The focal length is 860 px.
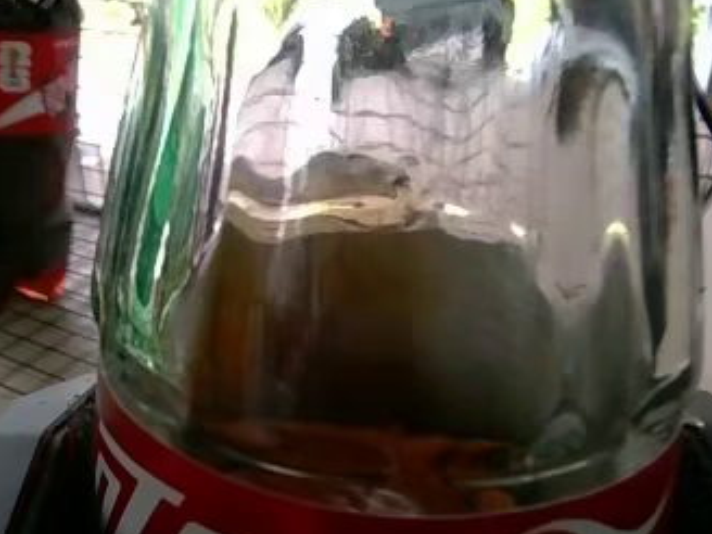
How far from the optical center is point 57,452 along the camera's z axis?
70mm

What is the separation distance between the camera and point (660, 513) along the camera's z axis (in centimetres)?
6.7

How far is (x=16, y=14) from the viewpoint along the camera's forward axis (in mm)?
255

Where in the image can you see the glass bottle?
(391,469)

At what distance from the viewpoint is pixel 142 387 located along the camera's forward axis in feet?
0.205

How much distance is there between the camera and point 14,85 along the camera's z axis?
0.260 meters

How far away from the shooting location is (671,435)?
0.068 m

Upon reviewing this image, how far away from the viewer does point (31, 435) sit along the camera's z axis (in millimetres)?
72
